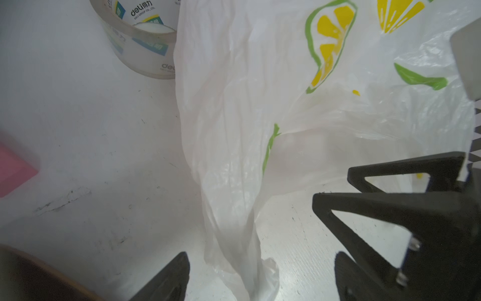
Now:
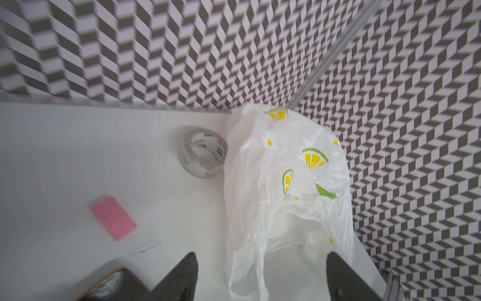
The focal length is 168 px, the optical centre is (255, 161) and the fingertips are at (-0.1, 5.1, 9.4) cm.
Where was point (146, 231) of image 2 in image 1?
[60, 175]
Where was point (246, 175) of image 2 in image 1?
[202, 24]
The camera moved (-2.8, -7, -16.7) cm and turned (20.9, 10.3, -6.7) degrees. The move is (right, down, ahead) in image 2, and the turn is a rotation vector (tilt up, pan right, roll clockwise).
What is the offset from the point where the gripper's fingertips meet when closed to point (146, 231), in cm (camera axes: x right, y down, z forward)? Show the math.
Same point in image 1: (60, 175)
Lens distortion: small
Without the rotation = (60, 175) rotated by (-20.9, -10.3, 6.7) degrees = (-61, 221)
Parallax in x = -61 − 146 = -207 px
Pixels from centre = -61 − 255 = -316 px
Depth = (focal length × move right − pixels from centre × move ahead) ÷ parallax = (168 × (-2.8) − (-316) × (-16.7)) ÷ (-207) = (-470.4 − 5277.2) ÷ (-207) = -5747.6 ÷ (-207) = 27.8 cm
Right of the camera ≈ -18.3 cm
Down from the camera ≈ 10.8 cm
Offset = (right, down, depth) − fingertips = (-18.3, 10.8, 27.8) − (-0.1, 5.1, 9.4) = (-18.2, 5.7, 18.4) cm
Between the fingers? no
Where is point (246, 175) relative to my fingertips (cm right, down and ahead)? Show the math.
Same point in image 1: (202, 24)
Lens distortion: small
Without the rotation = (202, 24) rotated by (-20.9, -10.3, 6.7) degrees = (192, 95)
Parallax in y = 95 − 175 = -80 px
Pixels from centre = 95 − 161 = -66 px
Depth = (focal length × move down − pixels from centre × move ahead) ÷ parallax = (168 × (-7) − (-66) × (-16.7)) ÷ (-80) = (-1176 − 1102.2) ÷ (-80) = -2278.2 ÷ (-80) = 28.5 cm
Right of the camera ≈ -1.6 cm
Down from the camera ≈ 2.2 cm
Offset = (right, down, depth) − fingertips = (-1.6, 2.2, 28.5) − (-0.1, 5.1, 9.4) = (-1.5, -2.9, 19.1) cm
Between the fingers? no
